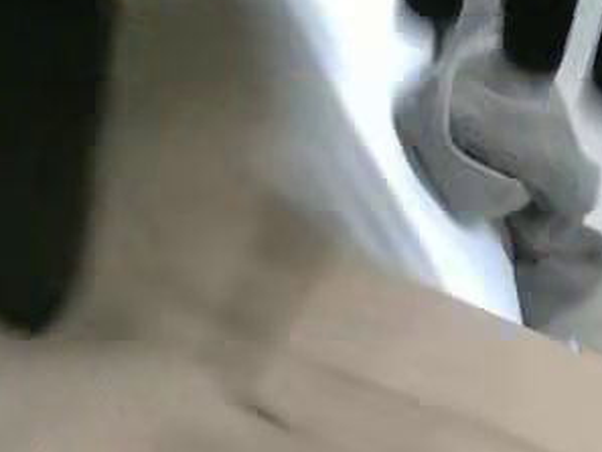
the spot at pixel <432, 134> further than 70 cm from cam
no
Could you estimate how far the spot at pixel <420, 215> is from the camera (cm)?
45.0 cm
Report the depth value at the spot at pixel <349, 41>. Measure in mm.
411 mm
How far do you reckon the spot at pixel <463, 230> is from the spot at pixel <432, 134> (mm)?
101 mm
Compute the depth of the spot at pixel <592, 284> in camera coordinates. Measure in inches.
22.8 in
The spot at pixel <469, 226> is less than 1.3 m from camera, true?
yes
